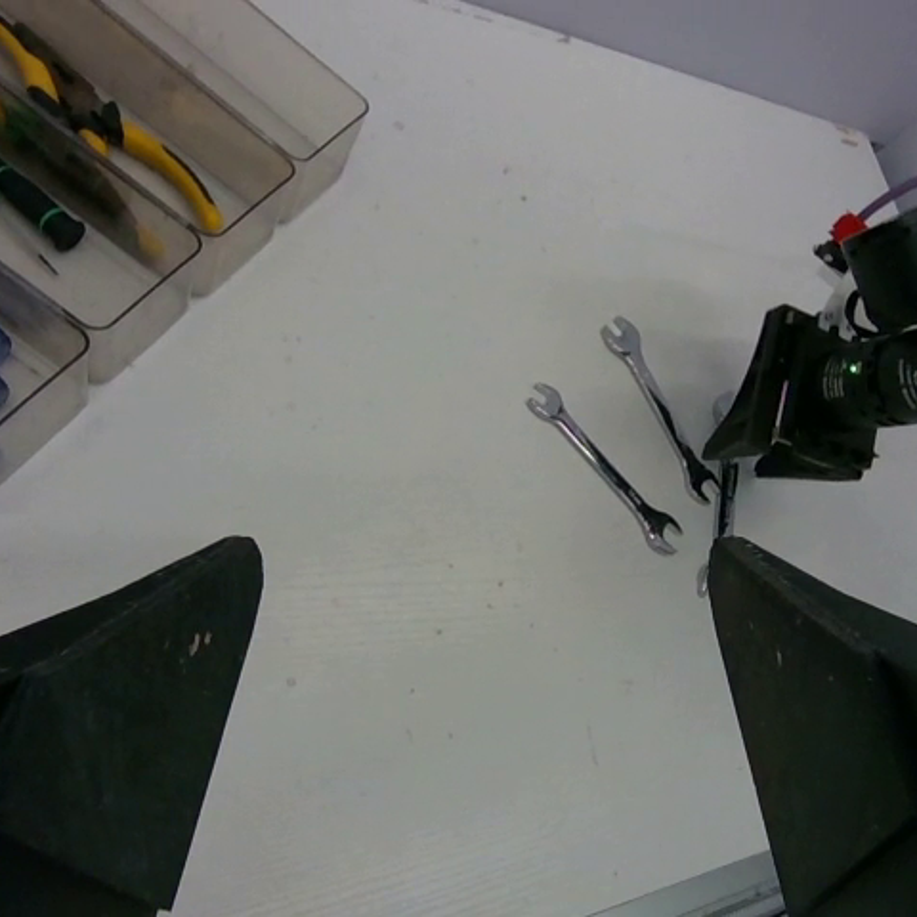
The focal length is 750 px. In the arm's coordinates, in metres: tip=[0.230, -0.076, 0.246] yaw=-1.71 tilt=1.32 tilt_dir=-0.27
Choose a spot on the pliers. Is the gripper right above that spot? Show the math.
Pliers: at (58, 86)
Spot straight below the gripper: (256, 690)
Gap right in the image ~ -0.153 m
Gap up in the image ~ 0.325 m
Image right, in the arm's axes = (cos(yaw), sin(yaw)) = (cos(-1.71), sin(-1.71)) = (-0.139, -0.990)
Image up, in the arm's axes = (-sin(yaw), cos(yaw)) = (0.990, -0.139)
Move = gap right * image right + gap up * image up = -0.153 * (-0.139, -0.990) + 0.325 * (0.990, -0.139) = (0.343, 0.106) m
Target = tip + move = (0.230, -0.076) + (0.343, 0.106) = (0.573, 0.030) m
Length of the move = sqrt(0.343**2 + 0.106**2) = 0.359 m
Lined up (within 0.02 m)? 0.359 >= 0.02, so no
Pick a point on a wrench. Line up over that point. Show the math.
Wrench: at (547, 405)
Spot straight below the gripper: (256, 690)
Gap right in the image ~ 0.168 m
Gap up in the image ~ 0.196 m
Image right, in the arm's axes = (cos(yaw), sin(yaw)) = (cos(-1.71), sin(-1.71)) = (-0.139, -0.990)
Image up, in the arm's axes = (-sin(yaw), cos(yaw)) = (0.990, -0.139)
Move = gap right * image right + gap up * image up = 0.168 * (-0.139, -0.990) + 0.196 * (0.990, -0.139) = (0.171, -0.194) m
Target = tip + move = (0.230, -0.076) + (0.171, -0.194) = (0.401, -0.270) m
Length of the move = sqrt(0.171**2 + (-0.194)**2) = 0.259 m
Lined up already (within 0.02 m)? 0.259 >= 0.02, so no
